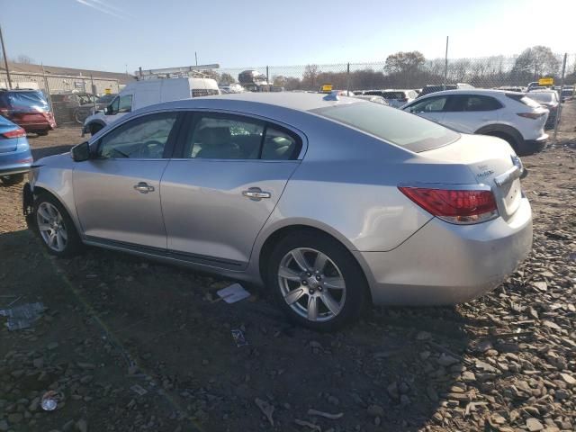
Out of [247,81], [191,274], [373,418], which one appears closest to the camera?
[373,418]

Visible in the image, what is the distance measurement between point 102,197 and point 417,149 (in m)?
2.70

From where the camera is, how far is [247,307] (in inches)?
137

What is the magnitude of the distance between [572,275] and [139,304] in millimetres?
3636

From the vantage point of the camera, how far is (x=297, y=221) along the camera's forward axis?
2.90 m

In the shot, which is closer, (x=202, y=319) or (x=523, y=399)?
(x=523, y=399)

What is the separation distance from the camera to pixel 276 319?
3.31 metres

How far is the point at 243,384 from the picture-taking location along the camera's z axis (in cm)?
261

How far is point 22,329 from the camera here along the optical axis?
323 cm

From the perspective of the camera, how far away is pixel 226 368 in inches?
108

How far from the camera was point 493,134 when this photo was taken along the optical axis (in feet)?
31.9

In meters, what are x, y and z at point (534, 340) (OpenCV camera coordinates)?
(1.63, 0.82, 2.96)

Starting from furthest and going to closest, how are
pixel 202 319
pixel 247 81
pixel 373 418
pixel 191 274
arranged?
pixel 247 81
pixel 191 274
pixel 202 319
pixel 373 418

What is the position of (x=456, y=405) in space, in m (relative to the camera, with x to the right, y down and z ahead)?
(0.91, 1.02, 2.41)

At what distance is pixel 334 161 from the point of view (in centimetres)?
286

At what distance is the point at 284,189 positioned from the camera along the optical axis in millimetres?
2957

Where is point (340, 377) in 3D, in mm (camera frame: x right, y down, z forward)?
(312, 957, 2652)

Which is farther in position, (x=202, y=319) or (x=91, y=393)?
(x=202, y=319)

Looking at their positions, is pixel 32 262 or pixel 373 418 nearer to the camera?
pixel 373 418

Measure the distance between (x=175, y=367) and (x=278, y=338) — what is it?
704mm

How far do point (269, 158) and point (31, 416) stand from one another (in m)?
2.06

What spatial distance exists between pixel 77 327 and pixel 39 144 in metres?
14.1

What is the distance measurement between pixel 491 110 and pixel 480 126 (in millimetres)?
412
